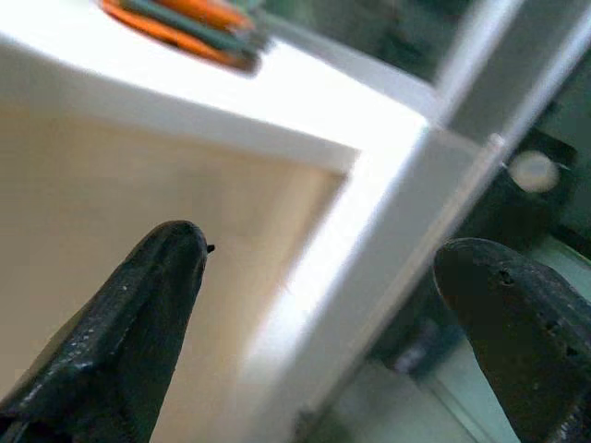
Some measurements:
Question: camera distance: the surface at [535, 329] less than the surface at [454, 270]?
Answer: Yes.

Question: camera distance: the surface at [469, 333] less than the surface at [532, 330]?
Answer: No.

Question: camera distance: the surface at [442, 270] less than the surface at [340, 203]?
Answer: Yes.

